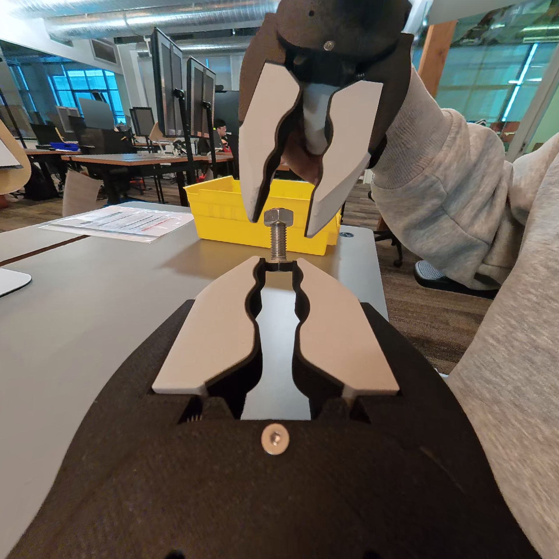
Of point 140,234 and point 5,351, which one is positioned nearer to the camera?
point 5,351

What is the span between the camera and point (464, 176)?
0.227 meters

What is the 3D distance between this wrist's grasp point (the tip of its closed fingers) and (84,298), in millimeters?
304

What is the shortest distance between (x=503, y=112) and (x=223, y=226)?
21.415ft

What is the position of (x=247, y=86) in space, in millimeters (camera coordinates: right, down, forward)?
(-19, -114, 138)

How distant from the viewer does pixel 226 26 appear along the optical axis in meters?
4.293

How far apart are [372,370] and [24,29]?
27.914 ft

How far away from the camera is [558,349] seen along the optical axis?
0.137 metres

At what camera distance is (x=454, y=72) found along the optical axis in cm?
443.4

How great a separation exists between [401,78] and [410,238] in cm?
19.1

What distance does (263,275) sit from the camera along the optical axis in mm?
131

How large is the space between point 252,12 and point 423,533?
19.939 ft

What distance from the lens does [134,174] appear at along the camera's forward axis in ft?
7.207

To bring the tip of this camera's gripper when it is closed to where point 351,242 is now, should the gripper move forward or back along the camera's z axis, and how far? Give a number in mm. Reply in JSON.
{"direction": "forward", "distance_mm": 371}

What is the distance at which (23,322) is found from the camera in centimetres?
26.4

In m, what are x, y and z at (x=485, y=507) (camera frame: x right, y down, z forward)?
(0.039, 0.043, 0.044)

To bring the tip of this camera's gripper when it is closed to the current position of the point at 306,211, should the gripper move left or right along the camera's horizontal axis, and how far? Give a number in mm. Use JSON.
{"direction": "right", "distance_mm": 48}

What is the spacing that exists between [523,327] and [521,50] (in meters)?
6.917

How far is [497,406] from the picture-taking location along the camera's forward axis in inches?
6.02

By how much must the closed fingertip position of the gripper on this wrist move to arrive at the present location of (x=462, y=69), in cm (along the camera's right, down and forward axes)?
(343.0, -392.2, 425.1)

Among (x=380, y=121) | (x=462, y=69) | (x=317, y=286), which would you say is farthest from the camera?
(x=462, y=69)

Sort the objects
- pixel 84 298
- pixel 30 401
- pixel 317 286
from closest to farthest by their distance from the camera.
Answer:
pixel 317 286 → pixel 30 401 → pixel 84 298

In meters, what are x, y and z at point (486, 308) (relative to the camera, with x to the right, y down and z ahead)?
(1.271, 0.179, 1.436)

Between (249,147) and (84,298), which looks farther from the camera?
(84,298)

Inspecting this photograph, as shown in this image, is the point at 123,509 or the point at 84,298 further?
the point at 84,298

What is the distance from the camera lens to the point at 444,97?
4.602 m

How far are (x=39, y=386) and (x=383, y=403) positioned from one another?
0.274m
